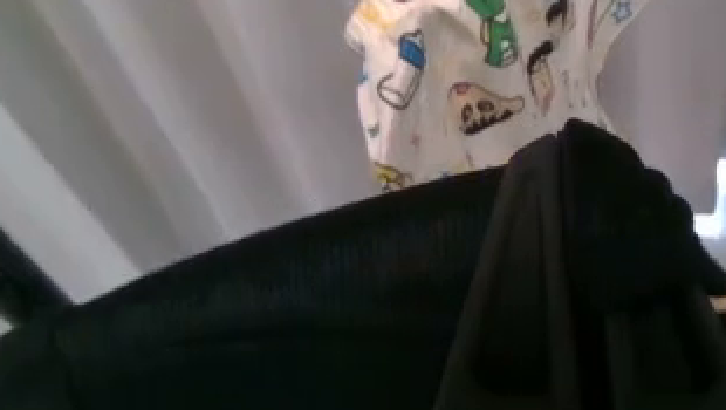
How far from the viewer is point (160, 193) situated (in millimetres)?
1333

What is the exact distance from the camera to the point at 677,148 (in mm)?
1265

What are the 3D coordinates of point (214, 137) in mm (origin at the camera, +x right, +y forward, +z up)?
(-224, 1258, 107)

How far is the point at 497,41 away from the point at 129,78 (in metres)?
0.84

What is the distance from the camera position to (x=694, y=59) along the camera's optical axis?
1.13 metres

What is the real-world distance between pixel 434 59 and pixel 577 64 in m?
0.24

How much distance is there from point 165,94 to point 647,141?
0.77m

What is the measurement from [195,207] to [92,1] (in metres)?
0.43

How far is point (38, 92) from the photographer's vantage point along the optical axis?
3.713 feet

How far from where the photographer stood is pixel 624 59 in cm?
114.1

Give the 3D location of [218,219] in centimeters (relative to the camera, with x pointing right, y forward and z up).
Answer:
(-24.1, 140.4, -2.5)

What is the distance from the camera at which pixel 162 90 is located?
117.4 cm

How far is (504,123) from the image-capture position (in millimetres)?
465

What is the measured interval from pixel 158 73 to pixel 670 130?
819 mm

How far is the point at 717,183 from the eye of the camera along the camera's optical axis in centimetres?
133.4

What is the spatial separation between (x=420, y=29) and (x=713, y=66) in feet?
3.08

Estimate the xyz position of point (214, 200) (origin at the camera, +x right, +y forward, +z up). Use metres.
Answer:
(-0.243, 1.372, 0.008)

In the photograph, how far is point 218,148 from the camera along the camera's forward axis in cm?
127.8
